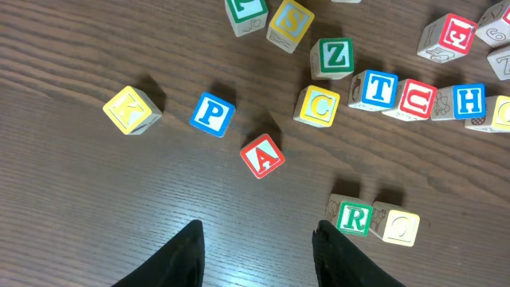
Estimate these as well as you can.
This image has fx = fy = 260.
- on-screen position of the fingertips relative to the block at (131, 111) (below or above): below
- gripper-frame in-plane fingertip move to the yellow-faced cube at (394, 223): right: 12 cm / down: 9 cm
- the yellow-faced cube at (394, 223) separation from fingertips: 19 cm
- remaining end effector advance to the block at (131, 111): 13 cm
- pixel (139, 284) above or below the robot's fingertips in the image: below
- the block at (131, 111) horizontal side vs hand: left
